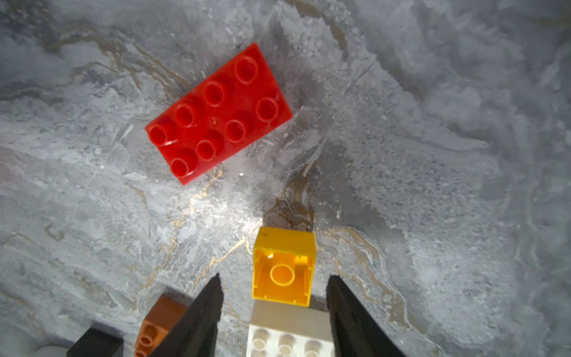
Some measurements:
<question>gripper to the red eight-stud brick at (218, 114): go left or go right?
A) right
B) left</question>
<answer>B) left</answer>
<question>How far is the yellow brick at (282, 247) from the tool's pointing line, up or down, in the wrist camera image? (in m) No need to be exact.</question>
<answer>Up: 0.01 m</answer>
<question>How far left/right, up/down and in/out from the fingertips is the white brick at (290, 331)?
A) right: 0.01 m, down: 0.05 m, forward: 0.01 m
B) right: 0.01 m, up: 0.05 m, forward: 0.01 m</question>
<answer>A) right: 0.01 m, down: 0.05 m, forward: 0.01 m</answer>
